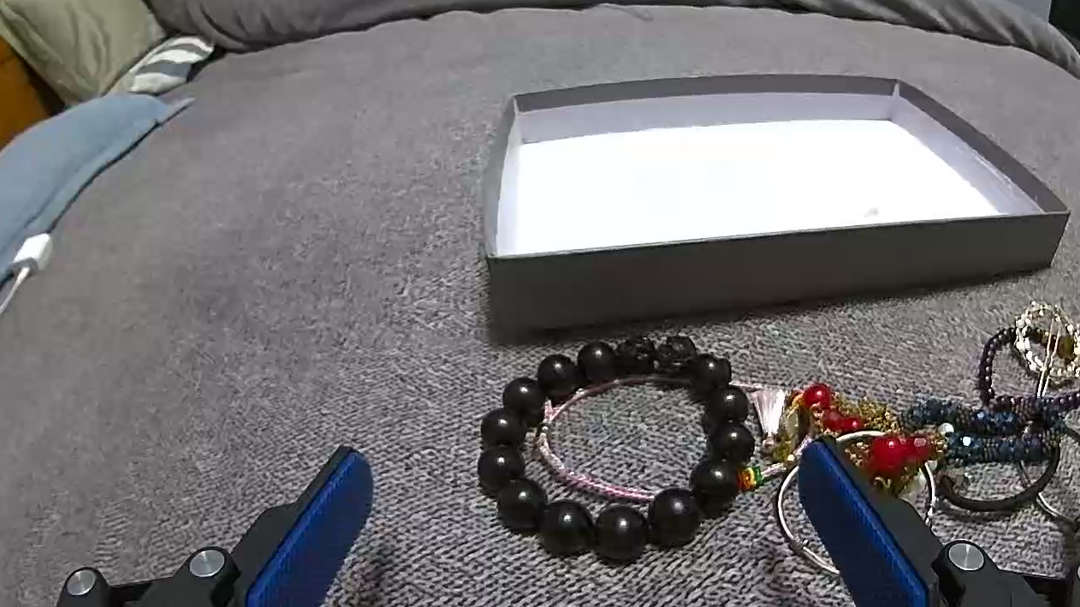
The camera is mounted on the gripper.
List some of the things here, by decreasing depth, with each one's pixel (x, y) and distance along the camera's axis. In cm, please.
pink string bracelet: [581, 480], 14.8 cm
blue beaded bracelet: [984, 421], 14.2 cm
black beaded bracelet: [620, 533], 12.7 cm

